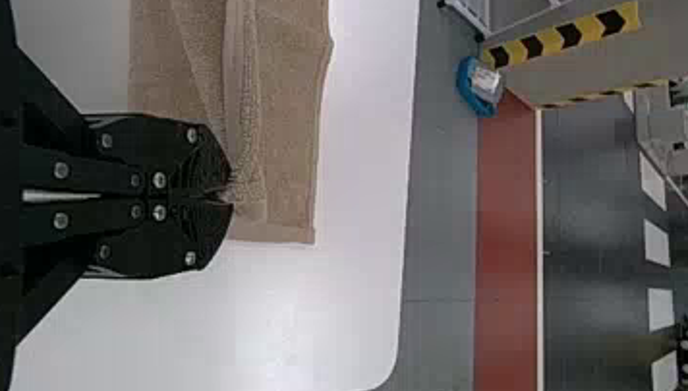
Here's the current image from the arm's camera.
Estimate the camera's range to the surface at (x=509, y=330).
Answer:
2.385 meters
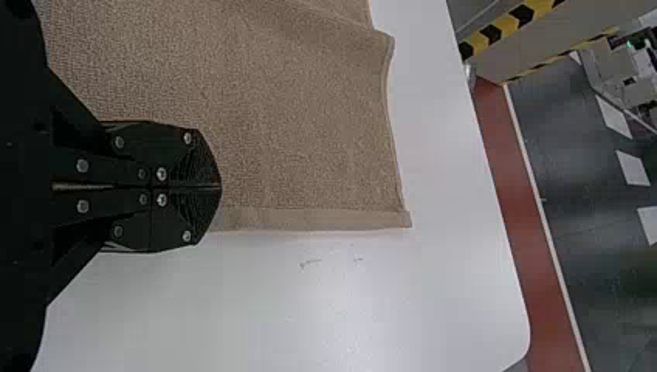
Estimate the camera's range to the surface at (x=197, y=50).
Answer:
0.243 meters
